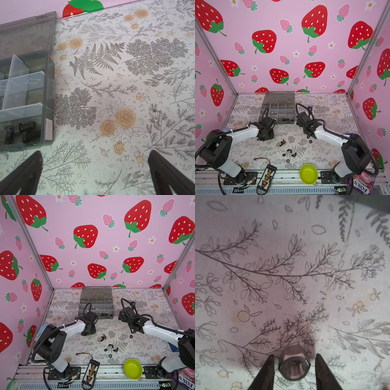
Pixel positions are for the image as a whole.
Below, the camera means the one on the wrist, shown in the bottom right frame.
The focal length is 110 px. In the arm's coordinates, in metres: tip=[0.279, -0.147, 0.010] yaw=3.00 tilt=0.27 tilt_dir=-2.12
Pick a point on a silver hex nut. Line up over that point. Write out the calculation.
Silver hex nut: at (294, 365)
Spot straight below the gripper: (294, 359)
Error right in the picture ≈ 0.000 m
Error up in the picture ≈ -0.005 m
Picture right, in the arm's axes = (cos(yaw), sin(yaw)) = (cos(3.00), sin(3.00)) = (-0.990, 0.141)
Picture up, in the arm's axes = (-sin(yaw), cos(yaw)) = (-0.141, -0.990)
Move = error right · picture right + error up · picture up = 0.000 · (-0.990, 0.141) + (-0.005) · (-0.141, -0.990) = (0.001, 0.005) m
Target = tip + move = (0.279, -0.147) + (0.001, 0.005) = (0.280, -0.142) m
Length of the move = √(0.001² + 0.005²) = 0.005 m
Lined up before moving (within 0.02 m)? 0.005 < 0.02, so yes
